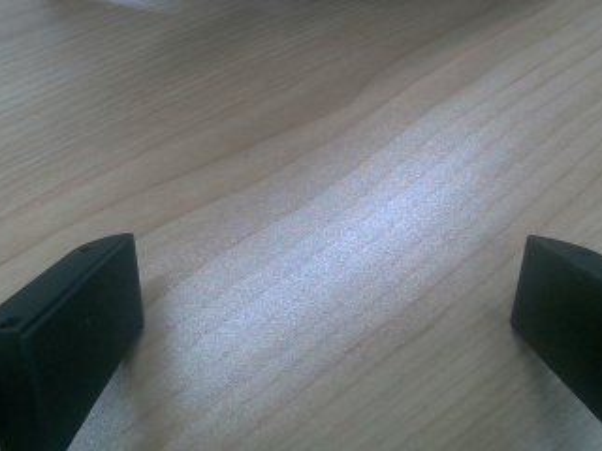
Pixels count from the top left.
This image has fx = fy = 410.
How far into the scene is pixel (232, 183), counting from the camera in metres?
About 0.147 m.
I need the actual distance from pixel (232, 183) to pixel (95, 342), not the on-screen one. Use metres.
About 0.082 m.
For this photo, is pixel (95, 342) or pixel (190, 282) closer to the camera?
Pixel (95, 342).
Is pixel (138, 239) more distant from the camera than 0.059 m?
Yep.
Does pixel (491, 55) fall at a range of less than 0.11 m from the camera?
Nope.
